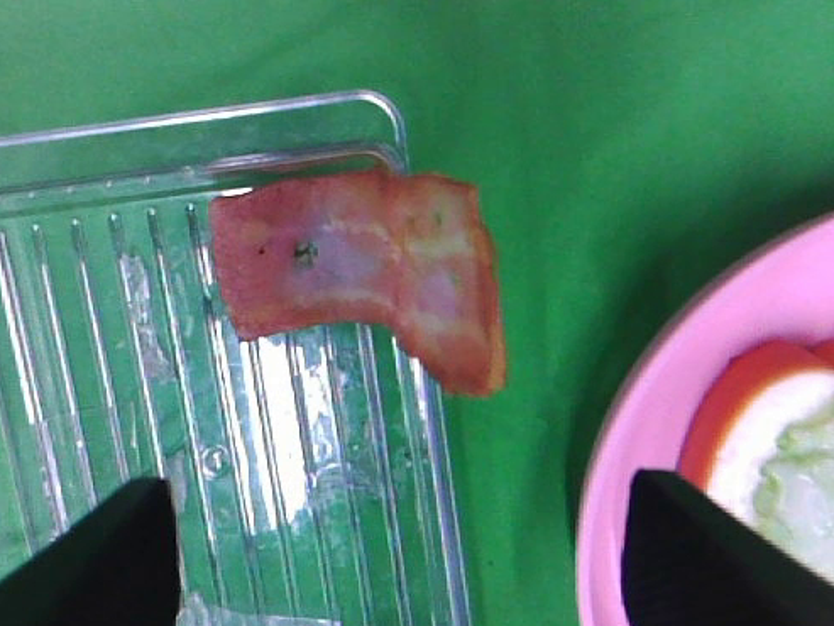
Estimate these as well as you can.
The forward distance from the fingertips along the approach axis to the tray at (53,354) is 124mm.
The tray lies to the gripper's left.
